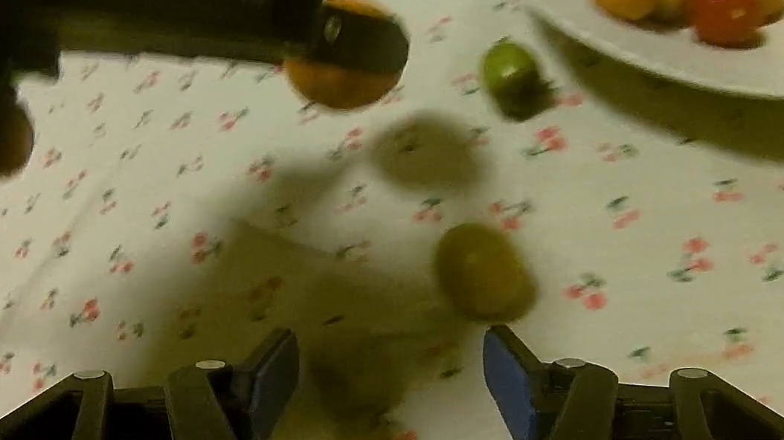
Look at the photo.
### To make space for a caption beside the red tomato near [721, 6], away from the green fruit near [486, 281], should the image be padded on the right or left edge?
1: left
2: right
2

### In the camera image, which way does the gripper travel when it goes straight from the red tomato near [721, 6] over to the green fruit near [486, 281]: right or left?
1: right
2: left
2

